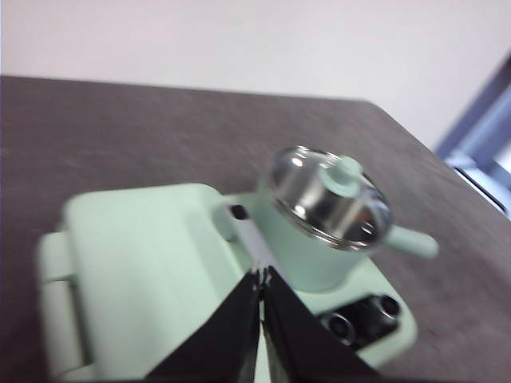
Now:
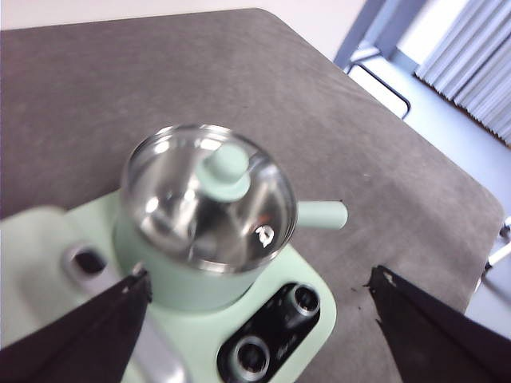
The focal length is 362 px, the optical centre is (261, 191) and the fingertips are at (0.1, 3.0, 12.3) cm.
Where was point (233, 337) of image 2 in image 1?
[327, 314]
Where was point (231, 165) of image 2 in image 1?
[347, 169]
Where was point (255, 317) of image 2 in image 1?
[344, 309]
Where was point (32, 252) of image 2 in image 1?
[195, 205]
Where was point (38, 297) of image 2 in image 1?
[198, 232]
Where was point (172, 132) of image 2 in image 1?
[302, 150]
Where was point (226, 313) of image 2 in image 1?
[322, 296]
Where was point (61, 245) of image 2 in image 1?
[215, 207]
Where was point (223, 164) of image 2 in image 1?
[341, 168]
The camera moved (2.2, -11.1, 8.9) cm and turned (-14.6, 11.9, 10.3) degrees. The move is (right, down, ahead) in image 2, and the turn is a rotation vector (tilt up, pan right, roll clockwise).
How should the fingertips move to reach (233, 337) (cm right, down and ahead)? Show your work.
Same point in image 1: (327, 314)
Lens distortion: small
Without the rotation = (327, 314) rotated by (14.6, -11.9, -10.3) degrees = (261, 210)
Parallax in y = 210 - 337 = -127 px
Pixels from centre = 210 - 191 = 19 px
Depth = (focal length * move down - pixels from centre * move ahead) / parallax = (362 * (-11.1) - 19 * 8.9) / (-127) = (-4018.2 - 169.1) / (-127) = -4187.3 / (-127) = 33.0 cm
Right of the camera = (x - centre x) * depth / focal length = (233 - 261) * 33.0 / 362 = -2.6 cm
Down from the camera = (y - centre y) * depth / focal length = (337 - 191) * 33.0 / 362 = 13.3 cm
Offset = (right, down, depth) - fingertips = (-2.6, 13.3, 33.0) - (0.1, 3.0, 12.3) = (-2.7, 10.3, 20.7) cm
Between the fingers? no
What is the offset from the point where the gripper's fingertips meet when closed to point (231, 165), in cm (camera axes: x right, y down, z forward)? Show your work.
Same point in image 1: (347, 169)
Lens distortion: small
Without the rotation = (347, 169) rotated by (14.6, -11.9, -10.3) degrees = (259, 66)
Parallax in y = 66 - 165 = -99 px
Pixels from centre = 66 - 191 = -125 px
Depth = (focal length * move down - pixels from centre * move ahead) / parallax = (362 * (-11.1) - (-125) * 8.9) / (-99) = (-4018.2 - (-1112.5)) / (-99) = -2905.7 / (-99) = 29.4 cm
Right of the camera = (x - centre x) * depth / focal length = (231 - 261) * 29.4 / 362 = -2.4 cm
Down from the camera = (y - centre y) * depth / focal length = (165 - 191) * 29.4 / 362 = -2.1 cm
Offset = (right, down, depth) - fingertips = (-2.4, -2.1, 29.4) - (0.1, 3.0, 12.3) = (-2.5, -5.1, 17.1) cm
Between the fingers? no
